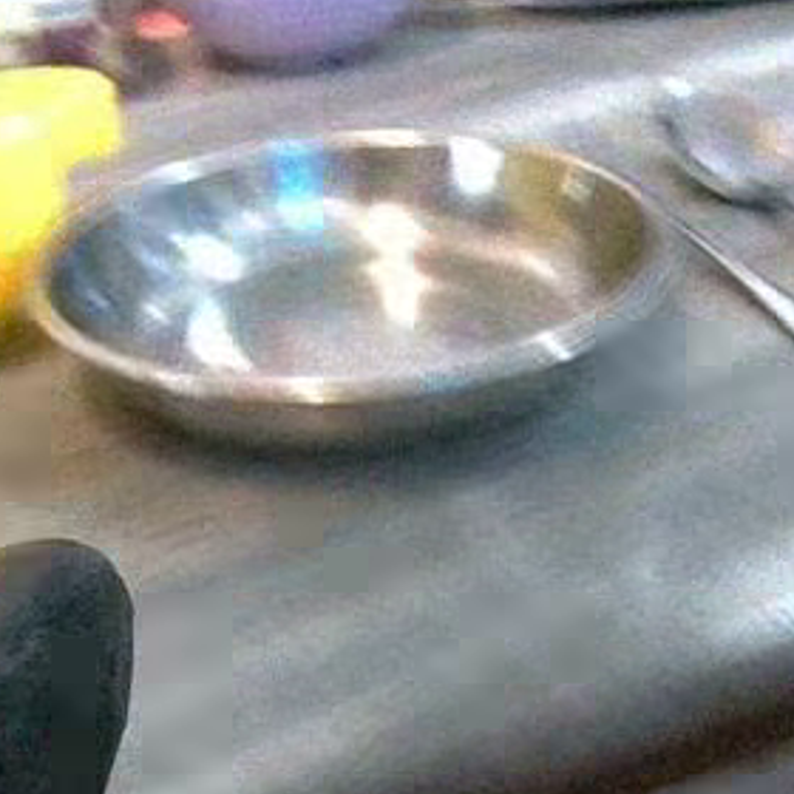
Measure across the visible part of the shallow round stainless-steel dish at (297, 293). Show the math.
Physical size ≈ 15.1 cm
Edges: (39, 318), (671, 258)
Apparent size = √((671 − 39)² + (318 − 258)²) = 635 px
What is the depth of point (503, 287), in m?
0.31
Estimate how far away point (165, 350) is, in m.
0.29
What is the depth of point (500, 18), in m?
0.55
